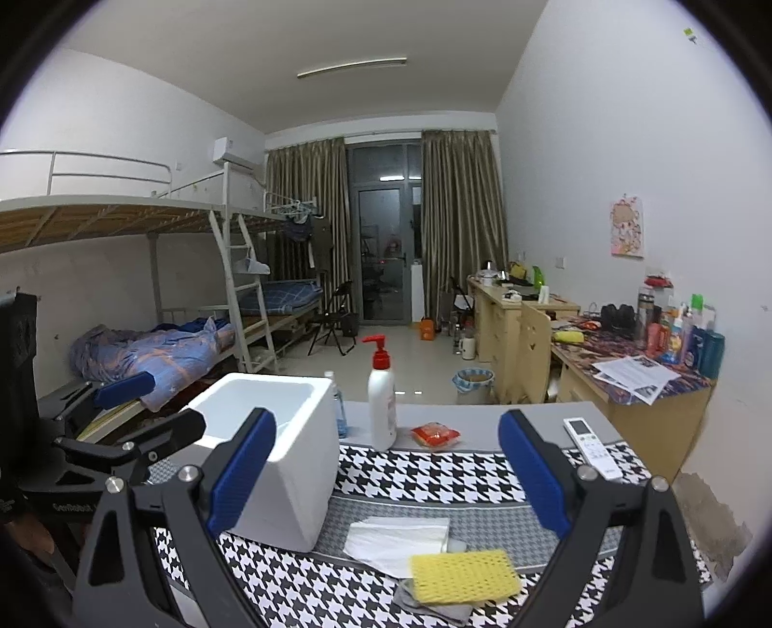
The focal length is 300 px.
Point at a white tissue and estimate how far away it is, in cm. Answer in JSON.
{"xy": [396, 539], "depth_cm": 26.9}
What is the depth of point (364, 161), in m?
3.691
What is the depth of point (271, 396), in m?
0.394
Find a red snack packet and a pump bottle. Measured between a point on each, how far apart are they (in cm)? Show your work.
Red snack packet: at (434, 435), depth ≈ 47.8 cm
Pump bottle: at (381, 406), depth ≈ 45.2 cm
Gap across the image ≈ 10.8 cm
Depth gap = 47.8 - 45.2 = 2.6 cm
Straight-line distance = √(gap across the image² + depth gap²) = √(10.8² + 2.6²) = 11.1 cm
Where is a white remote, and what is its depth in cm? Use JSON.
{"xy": [591, 447], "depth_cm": 38.5}
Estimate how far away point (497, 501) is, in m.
0.340
